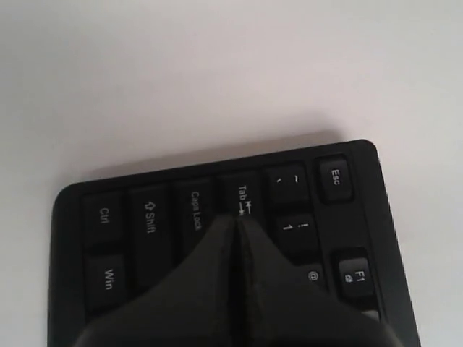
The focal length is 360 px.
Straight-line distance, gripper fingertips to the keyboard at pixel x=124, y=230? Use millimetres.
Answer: 51
